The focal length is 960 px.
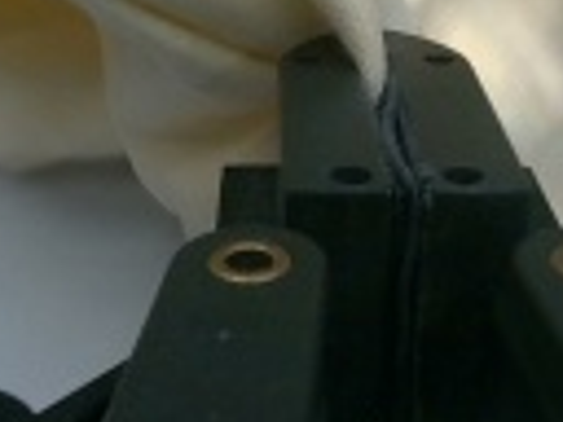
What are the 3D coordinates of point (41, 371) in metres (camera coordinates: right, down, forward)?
(-0.047, 0.031, 0.192)

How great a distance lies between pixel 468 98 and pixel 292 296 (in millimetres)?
39

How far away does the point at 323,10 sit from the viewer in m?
0.113

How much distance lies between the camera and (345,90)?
10.3 cm

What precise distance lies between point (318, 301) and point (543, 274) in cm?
1.8

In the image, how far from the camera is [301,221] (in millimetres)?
85

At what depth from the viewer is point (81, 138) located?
8.02 inches

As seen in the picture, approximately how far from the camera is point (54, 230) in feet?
0.714

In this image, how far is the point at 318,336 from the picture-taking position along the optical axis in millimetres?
69

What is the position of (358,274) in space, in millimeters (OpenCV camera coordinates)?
(7, 6, 86)

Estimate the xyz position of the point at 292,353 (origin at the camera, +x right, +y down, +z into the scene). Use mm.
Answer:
(1, 10, 67)

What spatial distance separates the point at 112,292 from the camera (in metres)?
0.206

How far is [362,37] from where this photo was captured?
11.0 centimetres

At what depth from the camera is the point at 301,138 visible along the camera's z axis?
9.2 cm
